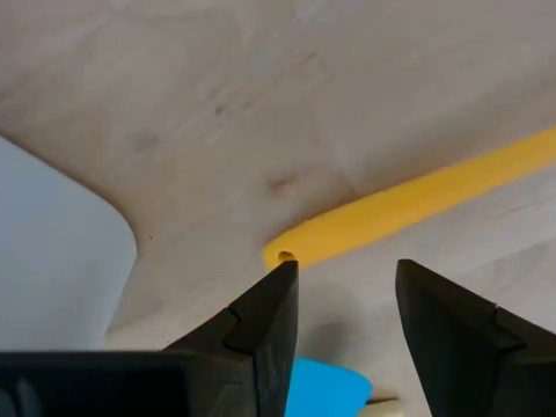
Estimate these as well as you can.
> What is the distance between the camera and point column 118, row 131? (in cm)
about 12.4 centimetres
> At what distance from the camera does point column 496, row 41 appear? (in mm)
about 102 millimetres
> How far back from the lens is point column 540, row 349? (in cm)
about 5.4 centimetres
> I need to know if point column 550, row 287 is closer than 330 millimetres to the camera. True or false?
true
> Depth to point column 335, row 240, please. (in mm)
about 132 millimetres
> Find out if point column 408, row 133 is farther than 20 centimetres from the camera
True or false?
false
